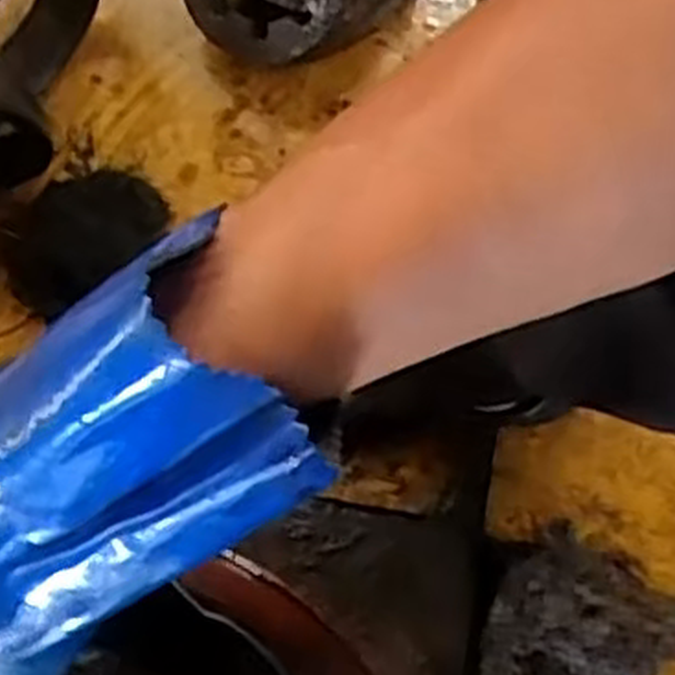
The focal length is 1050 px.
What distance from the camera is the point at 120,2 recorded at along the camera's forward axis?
0.936 meters

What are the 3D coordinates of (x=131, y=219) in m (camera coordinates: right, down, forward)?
(-0.168, -0.096, 0.857)

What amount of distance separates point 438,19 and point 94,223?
0.392 metres

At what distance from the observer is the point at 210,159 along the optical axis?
0.913 metres

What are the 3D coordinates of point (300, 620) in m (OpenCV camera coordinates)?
(-0.020, 0.155, 0.587)

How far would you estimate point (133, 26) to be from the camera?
0.946m

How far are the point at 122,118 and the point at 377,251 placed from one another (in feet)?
2.330

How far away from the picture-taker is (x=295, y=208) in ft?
0.917

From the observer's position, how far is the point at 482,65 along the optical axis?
27.6 centimetres

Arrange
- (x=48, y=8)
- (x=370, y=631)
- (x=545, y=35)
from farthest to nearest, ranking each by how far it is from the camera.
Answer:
(x=48, y=8)
(x=370, y=631)
(x=545, y=35)

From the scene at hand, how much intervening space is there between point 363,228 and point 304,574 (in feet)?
1.857

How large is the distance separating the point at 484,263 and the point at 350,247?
38 millimetres

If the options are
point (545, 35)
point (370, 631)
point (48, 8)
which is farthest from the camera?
point (48, 8)

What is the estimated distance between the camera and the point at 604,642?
75.3 centimetres

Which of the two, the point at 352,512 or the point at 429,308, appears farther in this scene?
the point at 352,512

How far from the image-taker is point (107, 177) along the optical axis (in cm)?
88.3

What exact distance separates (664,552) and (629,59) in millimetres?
647

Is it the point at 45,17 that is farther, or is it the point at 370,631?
the point at 45,17

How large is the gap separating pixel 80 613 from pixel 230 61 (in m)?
0.698

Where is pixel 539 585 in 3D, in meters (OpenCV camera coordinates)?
(0.151, 0.184, 0.790)

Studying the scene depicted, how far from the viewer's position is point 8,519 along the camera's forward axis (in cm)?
27.0

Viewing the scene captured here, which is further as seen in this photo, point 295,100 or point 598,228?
point 295,100

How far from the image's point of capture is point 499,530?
2.796 ft
